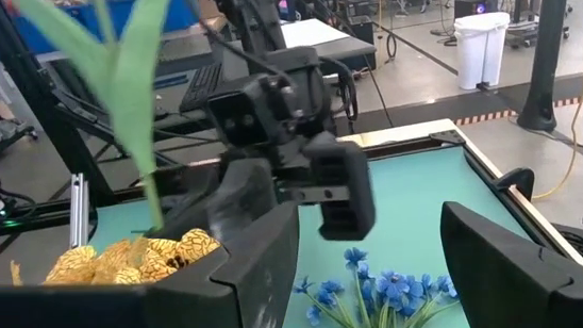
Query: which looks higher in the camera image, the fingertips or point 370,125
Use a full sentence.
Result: Point 370,125 is higher in the camera image.
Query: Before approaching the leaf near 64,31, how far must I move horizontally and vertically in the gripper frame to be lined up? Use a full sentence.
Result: It's 138 mm left and 56 mm up in the gripper's frame.
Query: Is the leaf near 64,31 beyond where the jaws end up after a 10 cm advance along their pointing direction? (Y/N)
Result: N
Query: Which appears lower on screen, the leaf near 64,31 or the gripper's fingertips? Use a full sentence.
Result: In the photo, the gripper's fingertips appear lower than the leaf near 64,31.
